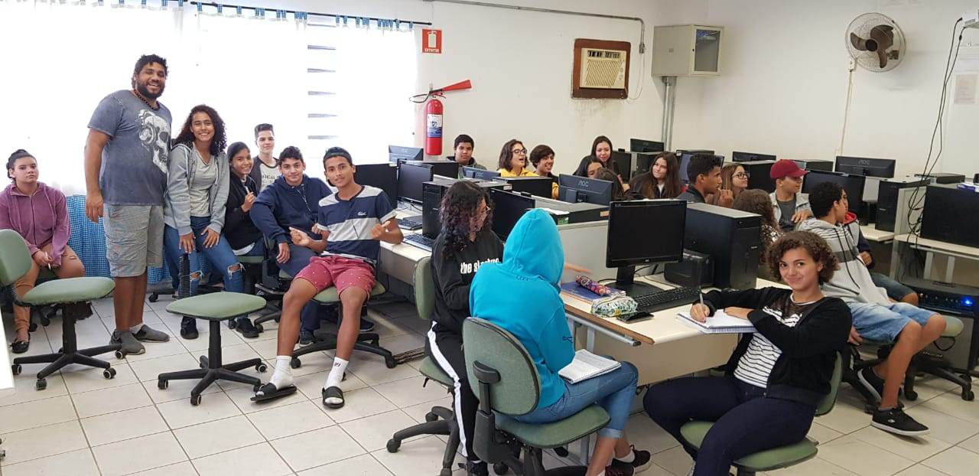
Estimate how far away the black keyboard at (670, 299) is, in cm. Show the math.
Endpoints: (637, 306), (700, 292)
True size ≈ 26.9 cm
Apparent size = sqrt((700 - 637)^2 + (306 - 292)^2) = 65 px
Focal length ≈ 730 px
Distance = focal length * true size / apparent size = 730 * 26.9 / 65 = 302.1 cm
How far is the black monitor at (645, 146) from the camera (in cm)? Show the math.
Endpoints: (629, 144), (664, 148)
True size ≈ 33.5 cm
Apparent size = sqrt((664 - 629)^2 + (148 - 144)^2) = 35 px
Distance = focal length * true size / apparent size = 730 * 33.5 / 35 = 698.7 cm
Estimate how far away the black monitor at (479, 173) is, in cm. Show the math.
Endpoints: (460, 172), (499, 175)
True size ≈ 25.9 cm
Apparent size = sqrt((499 - 460)^2 + (175 - 172)^2) = 39 px
Distance = focal length * true size / apparent size = 730 * 25.9 / 39 = 484.8 cm
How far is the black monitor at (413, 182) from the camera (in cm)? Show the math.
Endpoints: (415, 162), (415, 202)
True size ≈ 27.5 cm
Apparent size = 202 - 162 = 40 px
Distance = focal length * true size / apparent size = 730 * 27.5 / 40 = 501.9 cm
